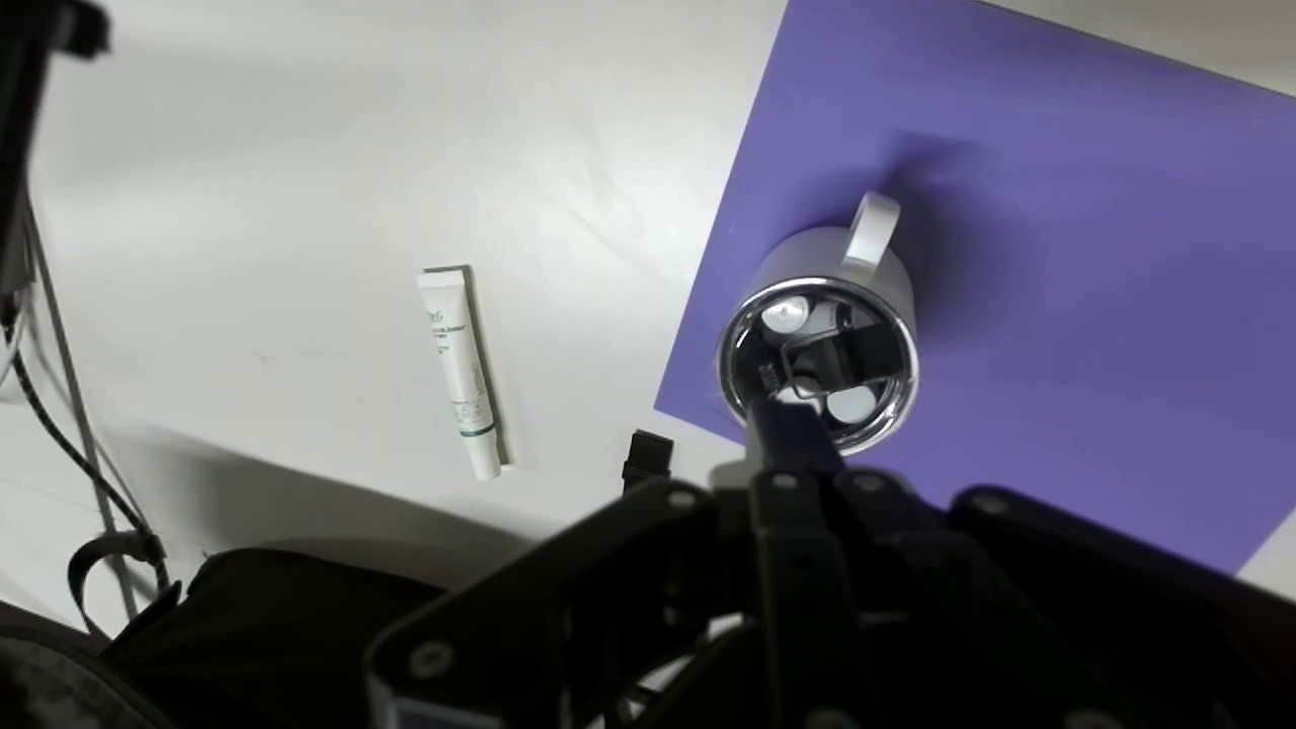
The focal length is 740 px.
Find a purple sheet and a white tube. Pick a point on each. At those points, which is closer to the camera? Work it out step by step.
Purple sheet: at (1072, 334), depth ≈ 37.7 cm
White tube: at (462, 360), depth ≈ 47.7 cm
Comparison: 37.7 < 47.7
Closer to the camera: purple sheet
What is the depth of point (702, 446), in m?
0.467
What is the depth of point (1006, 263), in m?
0.373
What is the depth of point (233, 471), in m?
0.604
